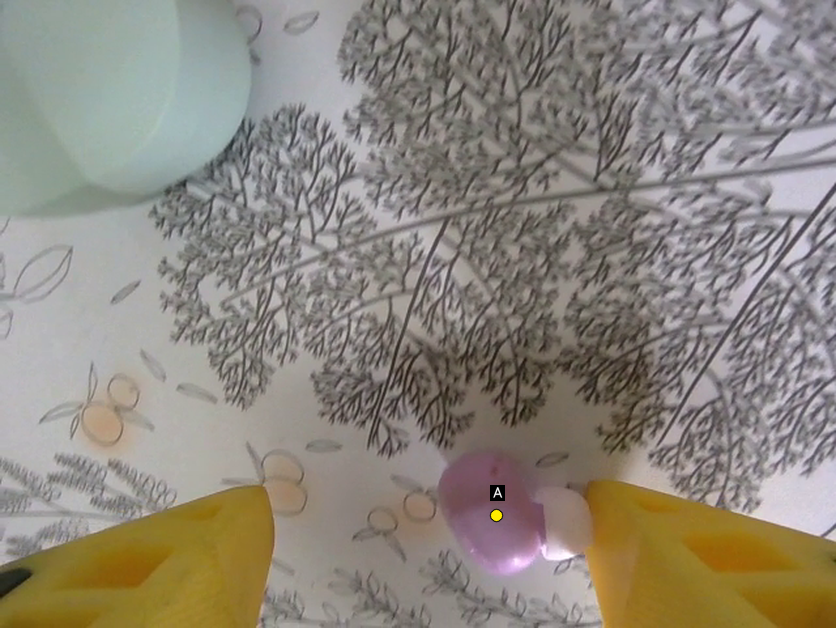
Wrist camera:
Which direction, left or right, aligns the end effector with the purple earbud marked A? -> right
